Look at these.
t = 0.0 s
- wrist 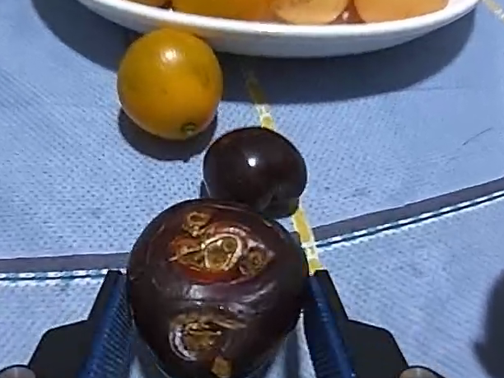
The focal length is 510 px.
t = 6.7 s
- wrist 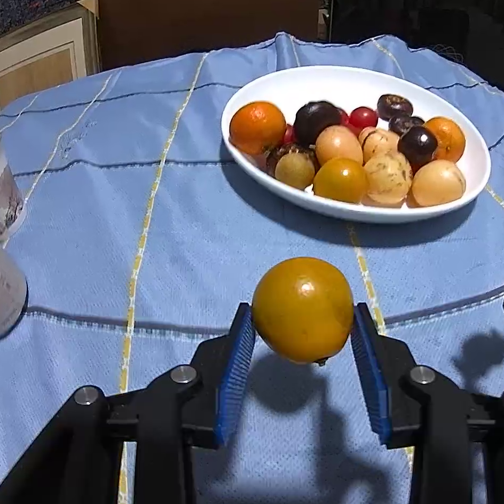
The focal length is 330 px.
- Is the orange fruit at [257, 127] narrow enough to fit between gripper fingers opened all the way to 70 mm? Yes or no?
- Yes
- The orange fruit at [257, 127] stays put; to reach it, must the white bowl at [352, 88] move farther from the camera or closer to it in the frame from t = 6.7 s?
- Closer
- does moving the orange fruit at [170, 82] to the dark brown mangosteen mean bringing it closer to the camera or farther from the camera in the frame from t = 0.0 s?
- Closer
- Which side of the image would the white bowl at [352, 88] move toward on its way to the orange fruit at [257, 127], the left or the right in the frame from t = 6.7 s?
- Left
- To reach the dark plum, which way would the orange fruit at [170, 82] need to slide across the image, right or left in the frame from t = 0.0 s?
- Right
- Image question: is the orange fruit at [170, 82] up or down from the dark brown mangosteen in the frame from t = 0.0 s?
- Up
